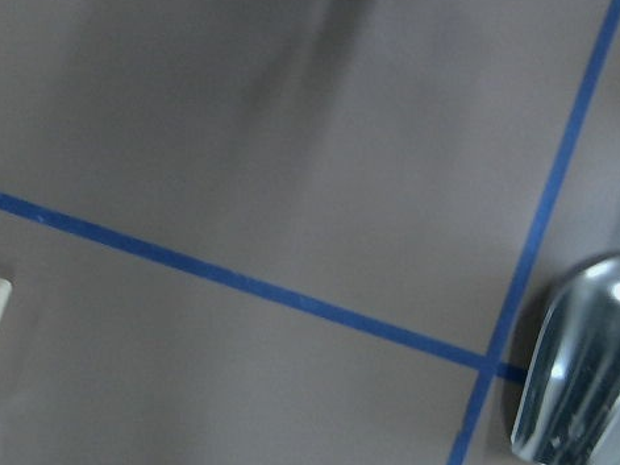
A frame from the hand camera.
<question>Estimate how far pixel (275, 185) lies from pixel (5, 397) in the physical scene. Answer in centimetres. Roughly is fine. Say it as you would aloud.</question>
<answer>twenty centimetres</answer>
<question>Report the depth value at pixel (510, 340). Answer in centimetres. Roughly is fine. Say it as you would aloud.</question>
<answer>thirty-nine centimetres</answer>
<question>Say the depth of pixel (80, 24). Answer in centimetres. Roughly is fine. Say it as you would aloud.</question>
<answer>thirty-five centimetres</answer>
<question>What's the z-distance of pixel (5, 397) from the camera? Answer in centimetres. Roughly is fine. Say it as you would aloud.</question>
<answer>thirty-five centimetres</answer>
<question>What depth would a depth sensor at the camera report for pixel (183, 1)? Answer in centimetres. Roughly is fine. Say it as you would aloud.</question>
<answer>thirty-six centimetres</answer>
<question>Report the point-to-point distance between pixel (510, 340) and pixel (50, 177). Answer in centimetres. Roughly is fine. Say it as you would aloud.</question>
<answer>thirty centimetres</answer>
